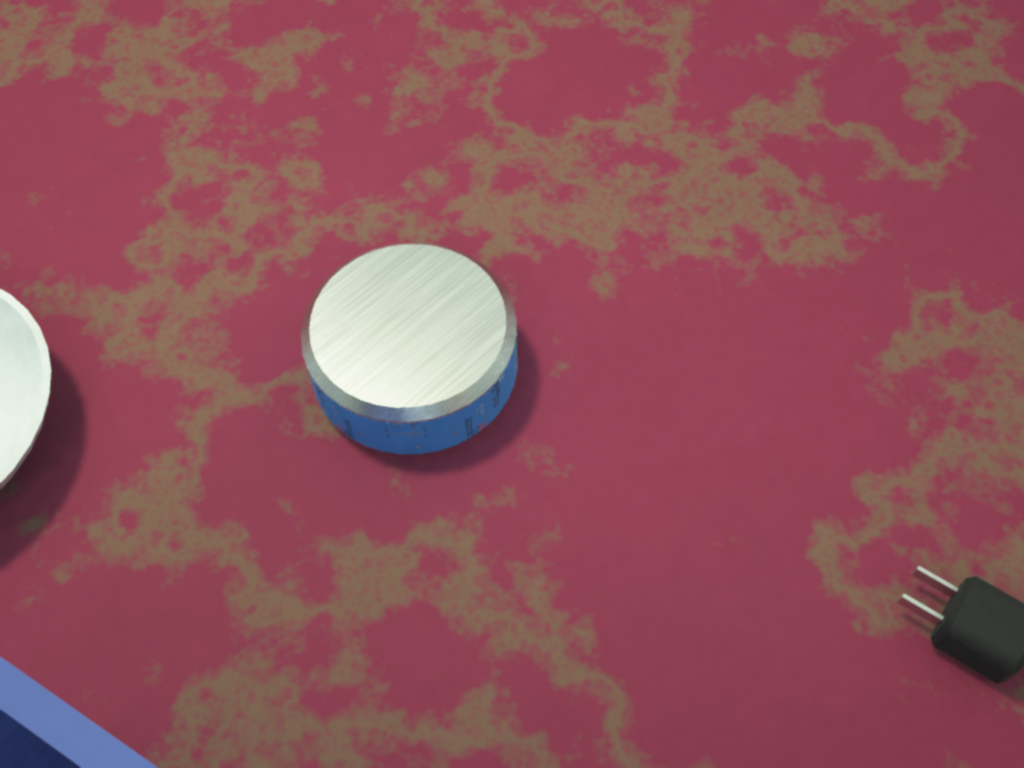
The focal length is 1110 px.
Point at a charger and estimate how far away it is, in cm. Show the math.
Location: (975, 625)
Opposite edges: (947, 654), (988, 583)
Span in pixels = √((988 - 947)² + (654 - 583)²) = 82 px
Physical span ≈ 2.9 cm
Depth = focal length × physical span / span in pixels = 1110 × 2.9 / 82 = 39.3 cm
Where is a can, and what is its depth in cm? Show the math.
Location: (411, 348)
Opposite edges: (302, 349), (516, 349)
Span in pixels = 516 - 302 = 214 px
Physical span ≈ 8.3 cm
Depth = focal length × physical span / span in pixels = 1110 × 8.3 / 214 = 43.1 cm
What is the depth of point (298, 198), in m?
0.51
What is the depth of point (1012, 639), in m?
0.38
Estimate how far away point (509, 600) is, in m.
0.41
